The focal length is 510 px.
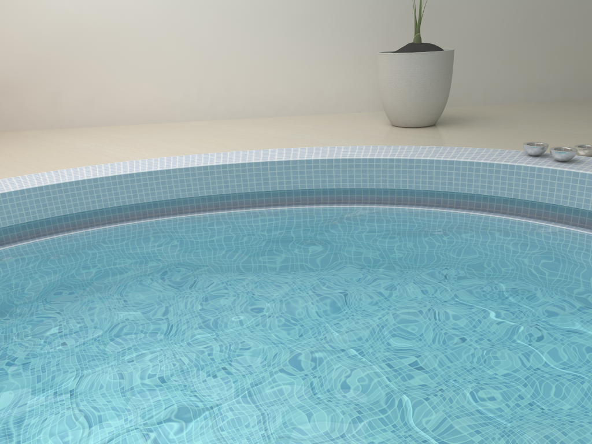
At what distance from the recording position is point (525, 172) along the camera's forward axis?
2909 mm

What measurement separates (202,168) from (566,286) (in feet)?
7.12

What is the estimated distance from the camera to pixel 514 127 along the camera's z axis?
435cm

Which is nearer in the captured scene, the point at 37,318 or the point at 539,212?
the point at 37,318

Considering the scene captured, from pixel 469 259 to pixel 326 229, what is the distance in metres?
0.86

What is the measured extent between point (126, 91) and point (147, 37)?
606 mm

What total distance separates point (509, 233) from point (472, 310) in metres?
0.92

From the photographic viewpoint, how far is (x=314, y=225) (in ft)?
10.2

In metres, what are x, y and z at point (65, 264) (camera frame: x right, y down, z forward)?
(-1.24, 0.23, 2.75)

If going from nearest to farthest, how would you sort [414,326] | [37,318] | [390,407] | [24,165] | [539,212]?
[390,407] < [414,326] < [37,318] < [539,212] < [24,165]

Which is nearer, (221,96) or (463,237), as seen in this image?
(463,237)

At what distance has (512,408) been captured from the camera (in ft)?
5.09

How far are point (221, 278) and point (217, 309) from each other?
30cm

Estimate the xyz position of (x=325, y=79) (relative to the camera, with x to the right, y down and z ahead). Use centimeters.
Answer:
(31, -152, 547)

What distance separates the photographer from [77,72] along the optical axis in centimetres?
540

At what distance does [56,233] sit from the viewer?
319 centimetres

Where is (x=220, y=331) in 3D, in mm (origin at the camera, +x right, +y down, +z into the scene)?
(-301, 437, 2043)

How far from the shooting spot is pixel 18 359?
6.33 ft

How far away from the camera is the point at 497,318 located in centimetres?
202

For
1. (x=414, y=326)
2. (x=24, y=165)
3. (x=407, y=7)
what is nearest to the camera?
(x=414, y=326)

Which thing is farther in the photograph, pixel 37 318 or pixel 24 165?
pixel 24 165

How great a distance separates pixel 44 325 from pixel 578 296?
2248mm

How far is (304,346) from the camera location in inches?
75.4
